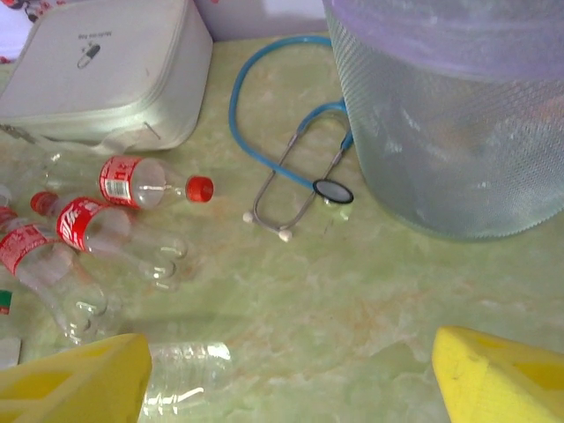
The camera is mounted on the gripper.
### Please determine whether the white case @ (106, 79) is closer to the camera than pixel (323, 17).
yep

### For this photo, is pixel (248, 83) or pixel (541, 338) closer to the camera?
pixel (541, 338)

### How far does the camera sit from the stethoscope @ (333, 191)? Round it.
14 inches

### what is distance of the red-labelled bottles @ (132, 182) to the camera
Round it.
15 inches

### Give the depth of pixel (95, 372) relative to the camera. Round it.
3 inches

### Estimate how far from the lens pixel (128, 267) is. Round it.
15 inches

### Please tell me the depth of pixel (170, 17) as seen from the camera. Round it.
17 inches

